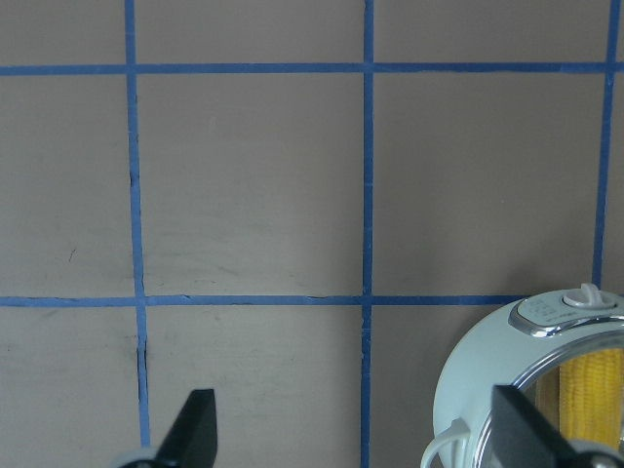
Judging by depth only, is pixel (544, 437) nearer to the viewer than pixel (313, 139)? Yes or no?

Yes

i need the depth for pixel (294, 161)

Roughly 0.461 metres

how far away is pixel (339, 133) from the camera in this shot

Roughly 0.458 metres

How far is pixel (168, 81) from me, looking through this camera?

Roughly 0.454 metres

quick q: pixel (269, 307) under 0.4 metres from the cam? Yes or no?

No

how far apart pixel (269, 307) and pixel (339, 133)

Roughly 0.195 metres

depth of pixel (241, 21)

Roughly 0.448 metres

